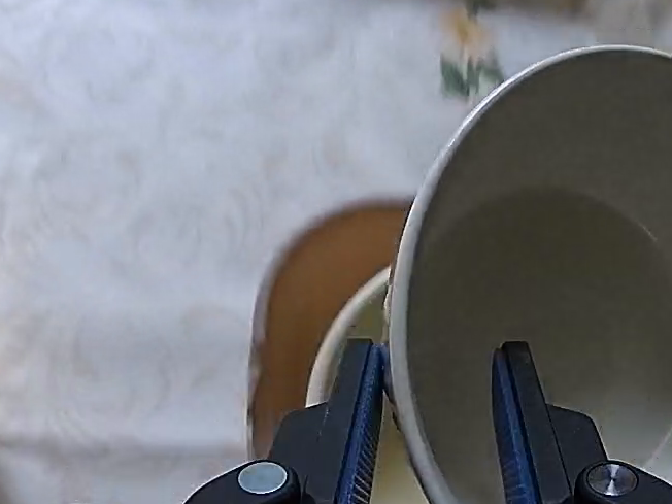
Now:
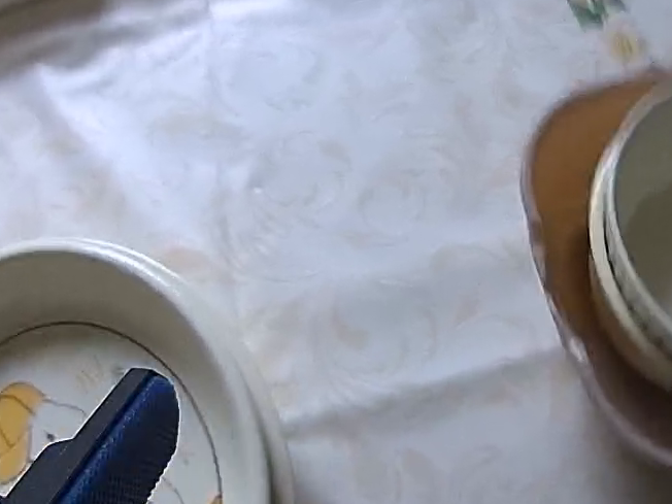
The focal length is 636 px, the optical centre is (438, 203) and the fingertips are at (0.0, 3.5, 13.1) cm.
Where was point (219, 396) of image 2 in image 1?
out of view
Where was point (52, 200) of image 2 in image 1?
out of view
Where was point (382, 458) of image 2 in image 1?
[85, 497]
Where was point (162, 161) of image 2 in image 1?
out of view
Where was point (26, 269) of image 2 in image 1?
out of view
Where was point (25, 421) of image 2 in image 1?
out of view
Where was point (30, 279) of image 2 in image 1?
out of view
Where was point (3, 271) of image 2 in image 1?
out of view
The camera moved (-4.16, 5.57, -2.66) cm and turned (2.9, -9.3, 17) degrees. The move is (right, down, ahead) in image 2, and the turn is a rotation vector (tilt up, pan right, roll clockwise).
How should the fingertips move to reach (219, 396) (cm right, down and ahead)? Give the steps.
In image 1: out of view, so can't triangulate
Depth by eye ≈ 20.8 cm
Right of the camera ≈ -7.8 cm
Down from the camera ≈ 6.8 cm
Offset = (right, down, depth) − fingertips = (-7.8, 6.8, 20.8) − (0.0, 3.5, 13.1) = (-7.8, 3.3, 7.7) cm
Between the fingers? no
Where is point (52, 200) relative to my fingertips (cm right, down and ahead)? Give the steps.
In image 1: out of view, so can't triangulate
Depth by eye ≈ 28.8 cm
Right of the camera ≈ -20.2 cm
Down from the camera ≈ -0.1 cm
Offset = (right, down, depth) − fingertips = (-20.2, -0.1, 28.8) − (0.0, 3.5, 13.1) = (-20.2, -3.6, 15.7) cm
Between the fingers? no
